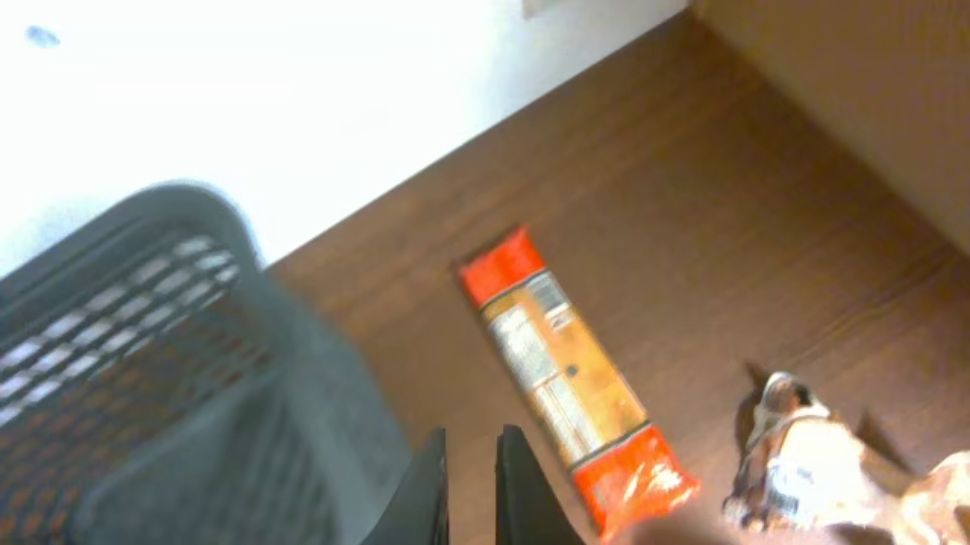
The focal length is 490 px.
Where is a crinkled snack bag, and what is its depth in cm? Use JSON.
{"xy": [634, 485], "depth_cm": 43.5}
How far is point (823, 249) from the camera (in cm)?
50.2
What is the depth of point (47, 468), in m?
0.425
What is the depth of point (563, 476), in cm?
47.4
